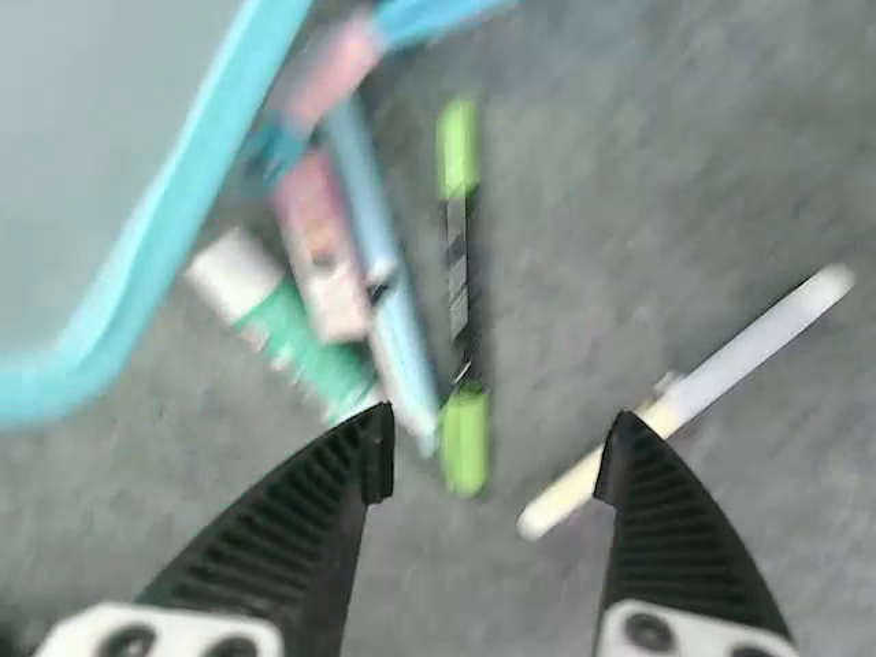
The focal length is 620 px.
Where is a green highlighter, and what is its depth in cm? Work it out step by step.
Pixel: (467, 414)
Opposite edges: (460, 100), (465, 496)
Size in the image = √((465 − 460)² + (496 − 100)²) = 396 px
True size ≈ 14.6 cm
Distance from the camera = focal length × true size / size in the image = 620 × 14.6 / 396 = 22.9 cm
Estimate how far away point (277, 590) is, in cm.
8.4
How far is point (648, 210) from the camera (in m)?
0.21
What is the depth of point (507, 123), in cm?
19.6
